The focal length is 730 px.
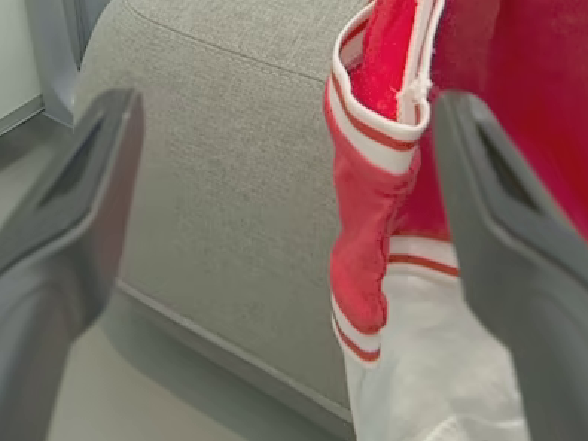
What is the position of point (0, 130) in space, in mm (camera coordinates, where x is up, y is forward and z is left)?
(96, 757, 311)

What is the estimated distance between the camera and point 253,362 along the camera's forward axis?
51.9cm

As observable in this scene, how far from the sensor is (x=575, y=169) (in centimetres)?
26.0

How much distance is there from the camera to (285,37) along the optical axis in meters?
0.411

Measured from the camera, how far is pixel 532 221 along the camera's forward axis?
0.086 meters

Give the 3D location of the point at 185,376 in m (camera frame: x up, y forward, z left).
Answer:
(-0.127, 0.644, 0.091)

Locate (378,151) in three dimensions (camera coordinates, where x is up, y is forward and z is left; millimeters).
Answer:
(21, 209, -25)

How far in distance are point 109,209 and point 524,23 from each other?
18.1cm

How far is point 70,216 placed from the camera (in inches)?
3.14

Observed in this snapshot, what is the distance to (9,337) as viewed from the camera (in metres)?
0.070

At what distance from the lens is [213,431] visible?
0.612 meters

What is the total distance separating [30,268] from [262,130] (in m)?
0.339

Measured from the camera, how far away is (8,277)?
7.4 cm

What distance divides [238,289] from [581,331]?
1.333 ft

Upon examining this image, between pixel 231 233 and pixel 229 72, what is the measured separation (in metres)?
0.099

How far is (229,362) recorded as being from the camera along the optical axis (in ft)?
1.819

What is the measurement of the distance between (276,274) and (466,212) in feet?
1.172

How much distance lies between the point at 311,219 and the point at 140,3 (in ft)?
0.600
